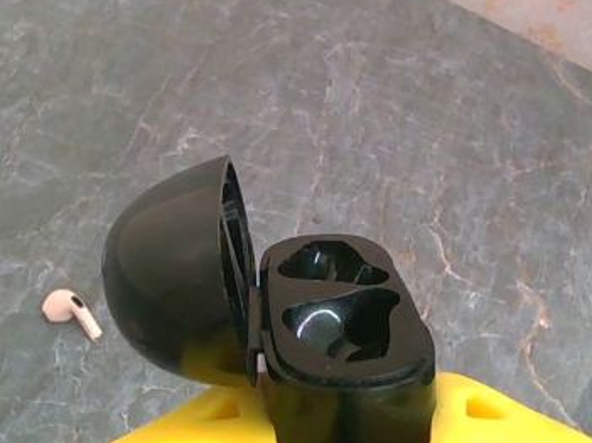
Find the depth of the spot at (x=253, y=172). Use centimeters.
43.6
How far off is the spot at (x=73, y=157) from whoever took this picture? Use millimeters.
413
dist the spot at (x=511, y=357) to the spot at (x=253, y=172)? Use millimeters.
196
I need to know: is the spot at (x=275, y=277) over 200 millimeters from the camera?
No
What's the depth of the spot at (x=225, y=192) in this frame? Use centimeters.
8.4
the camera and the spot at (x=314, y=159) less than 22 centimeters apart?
No
